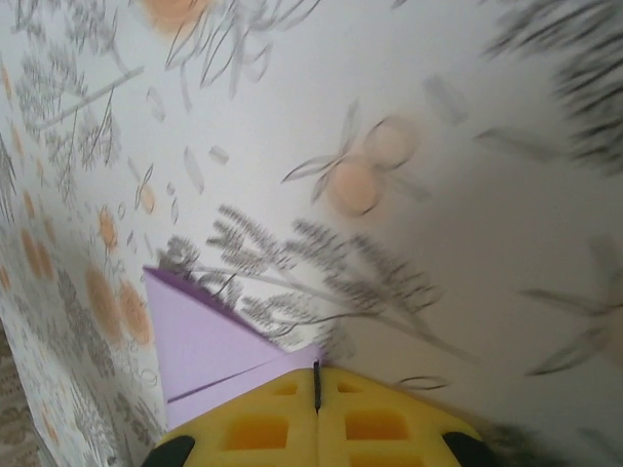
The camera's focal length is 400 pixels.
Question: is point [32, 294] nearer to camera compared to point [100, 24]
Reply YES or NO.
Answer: NO.

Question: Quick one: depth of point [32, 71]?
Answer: 7.5 in.

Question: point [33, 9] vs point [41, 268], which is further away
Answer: Point [41, 268].

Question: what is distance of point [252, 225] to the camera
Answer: 3.9 in.

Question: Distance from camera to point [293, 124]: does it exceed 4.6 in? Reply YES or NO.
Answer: NO.

